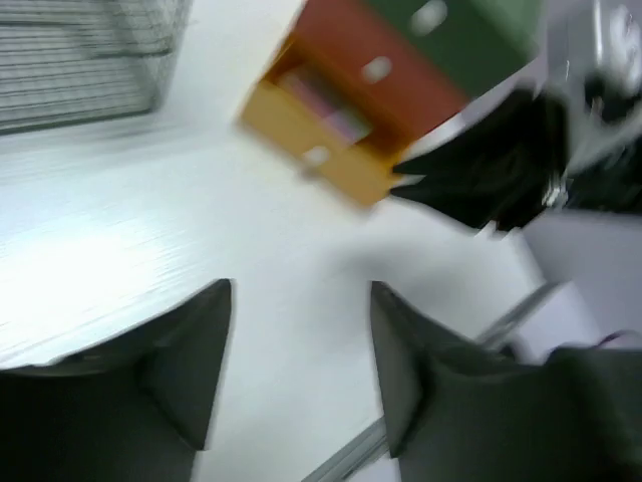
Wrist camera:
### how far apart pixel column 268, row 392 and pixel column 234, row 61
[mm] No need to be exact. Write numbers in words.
Three hundred sixty millimetres

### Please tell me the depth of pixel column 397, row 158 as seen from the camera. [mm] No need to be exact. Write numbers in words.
Four hundred seventy-eight millimetres

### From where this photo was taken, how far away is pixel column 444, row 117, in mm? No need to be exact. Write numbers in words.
Four hundred fourteen millimetres

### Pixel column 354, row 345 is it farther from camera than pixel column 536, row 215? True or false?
True

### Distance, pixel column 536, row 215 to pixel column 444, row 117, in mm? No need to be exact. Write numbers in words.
One hundred eighty-one millimetres

